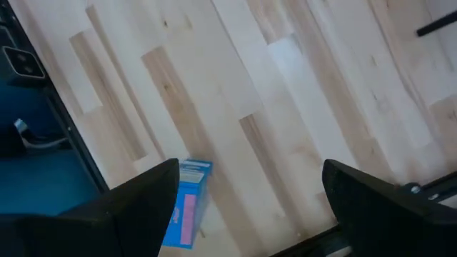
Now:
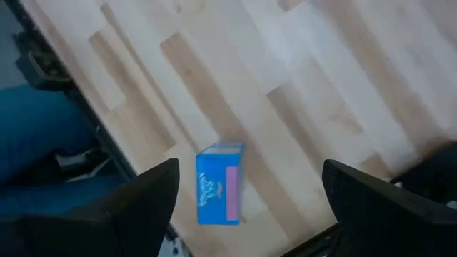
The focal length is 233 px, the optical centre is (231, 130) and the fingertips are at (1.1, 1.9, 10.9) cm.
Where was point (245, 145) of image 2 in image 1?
[213, 165]
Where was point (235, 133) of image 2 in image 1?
[204, 152]
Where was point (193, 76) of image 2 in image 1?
[171, 91]
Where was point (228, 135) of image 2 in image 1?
[197, 153]
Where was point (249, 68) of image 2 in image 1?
[225, 92]
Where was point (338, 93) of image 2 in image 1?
[306, 127]
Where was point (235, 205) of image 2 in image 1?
[190, 230]
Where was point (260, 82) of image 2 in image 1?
[234, 107]
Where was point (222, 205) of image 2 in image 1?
[178, 229]
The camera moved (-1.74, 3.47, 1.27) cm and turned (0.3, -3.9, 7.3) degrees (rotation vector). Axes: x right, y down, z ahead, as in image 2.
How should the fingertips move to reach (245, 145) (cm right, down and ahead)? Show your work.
Match in image 1: (213, 165)
Lens distortion: small
With the camera's turn undone = (213, 165) rotated by (-0.3, 3.9, -7.3) degrees = (234, 167)
Shift in y = 167 − 145 = 22 px
Pixels from centre = 167 − 130 = 37 px
Depth = (focal length × move down − pixels from centre × move ahead) / shift = (233 × 3.47 − 37 × 1.27) / 22 = (808.51 − 46.99) / 22 = 761.52 / 22 = 34.6 cm
Right of the camera = (x − centre x) × depth / focal length = (245 − 231) × 34.6 / 233 = 2.1 cm
Down from the camera = (y − centre y) × depth / focal length = (145 − 130) × 34.6 / 233 = 2.2 cm
Offset = (right, down, depth) − fingertips = (2.1, 2.2, 34.6) − (1.1, 1.9, 10.9) = (1.0, 0.3, 23.7) cm
Between the fingers? no
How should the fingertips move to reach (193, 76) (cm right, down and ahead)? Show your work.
Match in image 1: (171, 91)
Lens distortion: small
With the camera's turn undone = (171, 91) rotated by (-0.3, 3.9, -7.3) degrees = (183, 100)
Shift in y = 100 − 76 = 24 px
Pixels from centre = 100 − 130 = -30 px
Depth = (focal length × move down − pixels from centre × move ahead) / shift = (233 × 3.47 − (-30) × 1.27) / 24 = (808.51 − (-38.1)) / 24 = 846.61 / 24 = 35.3 cm
Right of the camera = (x − centre x) × depth / focal length = (193 − 231) × 35.3 / 233 = -5.8 cm
Down from the camera = (y − centre y) × depth / focal length = (76 − 130) × 35.3 / 233 = -8.2 cm
Offset = (right, down, depth) − fingertips = (-5.8, -8.2, 35.3) − (1.1, 1.9, 10.9) = (-6.9, -10.1, 24.4) cm
Between the fingers? no
